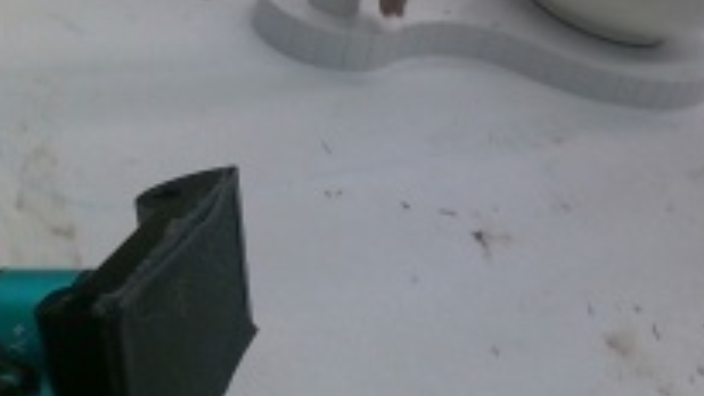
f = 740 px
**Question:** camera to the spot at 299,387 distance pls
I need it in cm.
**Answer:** 17.1 centimeters

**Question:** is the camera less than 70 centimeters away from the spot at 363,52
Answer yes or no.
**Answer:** Yes

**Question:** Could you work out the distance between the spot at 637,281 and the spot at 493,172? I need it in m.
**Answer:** 0.061 meters

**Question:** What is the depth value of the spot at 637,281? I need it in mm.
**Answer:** 225 millimeters

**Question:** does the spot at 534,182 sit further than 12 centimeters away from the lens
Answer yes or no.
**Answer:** Yes

